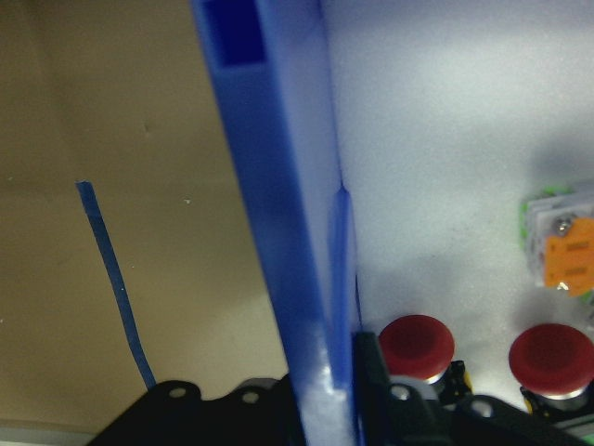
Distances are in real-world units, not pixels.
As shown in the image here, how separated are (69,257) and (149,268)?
0.181 feet

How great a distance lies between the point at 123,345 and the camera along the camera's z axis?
312mm

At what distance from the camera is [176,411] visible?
10.7cm

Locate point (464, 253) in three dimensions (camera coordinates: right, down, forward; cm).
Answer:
(8.9, 1.6, 23.3)

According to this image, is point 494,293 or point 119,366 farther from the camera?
point 119,366

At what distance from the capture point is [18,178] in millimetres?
257

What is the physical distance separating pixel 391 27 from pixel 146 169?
149 mm

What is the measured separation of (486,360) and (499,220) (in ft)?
0.319

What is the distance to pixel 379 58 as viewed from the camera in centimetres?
19.4

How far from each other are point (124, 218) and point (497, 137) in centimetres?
21.1

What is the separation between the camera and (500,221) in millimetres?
222

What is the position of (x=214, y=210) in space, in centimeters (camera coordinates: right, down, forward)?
(-5.0, -0.7, 24.8)

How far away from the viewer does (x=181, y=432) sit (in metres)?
0.100

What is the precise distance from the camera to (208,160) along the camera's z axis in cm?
23.4

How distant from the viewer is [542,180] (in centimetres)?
21.0

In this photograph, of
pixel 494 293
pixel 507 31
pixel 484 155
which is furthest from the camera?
pixel 494 293

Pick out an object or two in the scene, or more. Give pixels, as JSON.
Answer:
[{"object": "red button", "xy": [419, 343]}]

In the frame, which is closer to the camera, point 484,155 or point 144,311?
point 484,155
